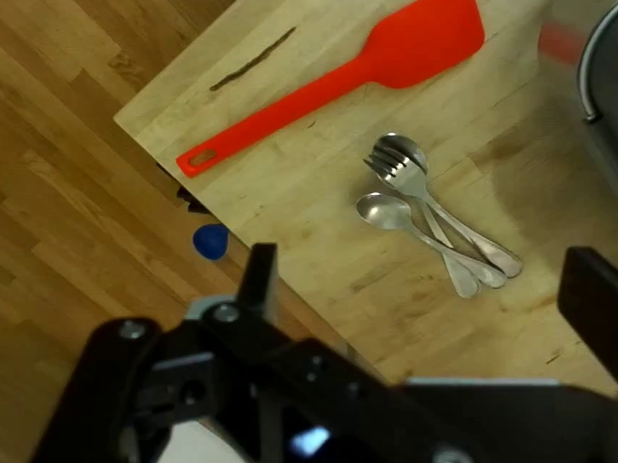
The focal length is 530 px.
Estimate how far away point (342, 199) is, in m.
0.46
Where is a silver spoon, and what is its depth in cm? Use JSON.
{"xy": [384, 211], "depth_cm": 44.4}
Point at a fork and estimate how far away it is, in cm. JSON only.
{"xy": [406, 176], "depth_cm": 43.5}
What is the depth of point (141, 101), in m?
0.42
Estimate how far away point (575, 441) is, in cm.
8.3
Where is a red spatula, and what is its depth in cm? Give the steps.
Location: (421, 39)
Edges: (176, 162), (478, 11)
Size in pixels = √((478 - 176)² + (162 - 11)²) = 338 px
Real size ≈ 25.8 cm
Depth = focal length × real size / size in pixels = 530 × 25.8 / 338 = 40.5 cm
